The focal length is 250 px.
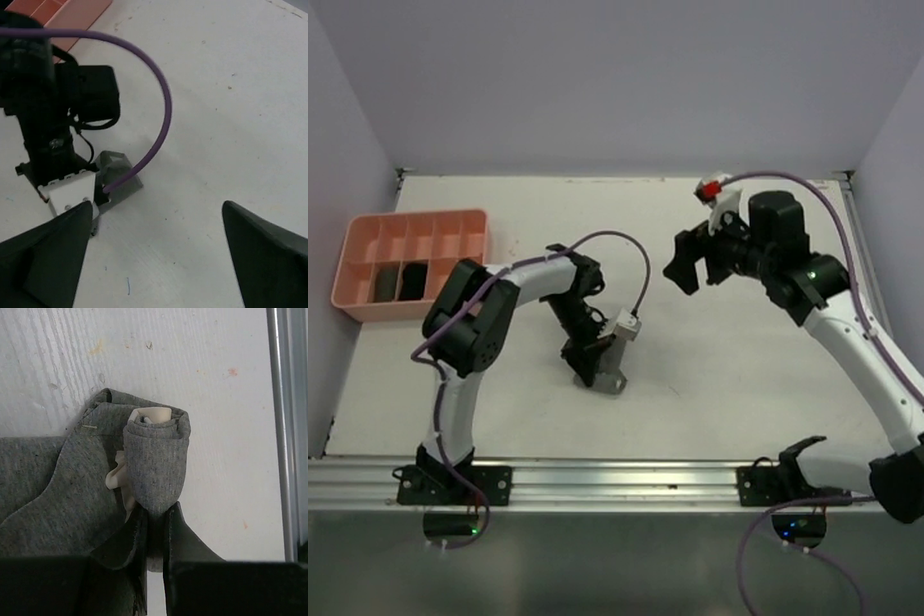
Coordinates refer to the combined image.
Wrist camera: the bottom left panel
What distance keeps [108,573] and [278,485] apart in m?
0.23

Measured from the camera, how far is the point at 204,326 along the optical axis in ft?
0.54

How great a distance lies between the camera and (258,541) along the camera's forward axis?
0.23 meters

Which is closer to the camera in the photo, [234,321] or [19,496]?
[19,496]

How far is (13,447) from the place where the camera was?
11.5 cm

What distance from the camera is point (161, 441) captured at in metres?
0.11

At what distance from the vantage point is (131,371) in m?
0.14

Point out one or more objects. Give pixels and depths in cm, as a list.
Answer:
- grey underwear (36, 494): 12.2 cm
- short roll (156, 459): 11.4 cm

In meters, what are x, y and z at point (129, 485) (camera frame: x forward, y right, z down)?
(0.135, -0.013, 0.012)

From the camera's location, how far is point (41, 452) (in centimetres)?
12.0

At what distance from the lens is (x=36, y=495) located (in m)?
0.12

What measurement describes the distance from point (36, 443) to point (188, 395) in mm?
96

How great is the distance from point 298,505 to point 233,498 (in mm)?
105

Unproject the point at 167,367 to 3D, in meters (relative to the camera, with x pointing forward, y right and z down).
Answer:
(0.153, 0.008, -0.058)

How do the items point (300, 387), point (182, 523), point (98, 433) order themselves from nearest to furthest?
point (182, 523) → point (98, 433) → point (300, 387)

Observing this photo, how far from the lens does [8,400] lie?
4.54 inches

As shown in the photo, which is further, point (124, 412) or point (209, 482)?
point (209, 482)

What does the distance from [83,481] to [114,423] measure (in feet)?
0.11
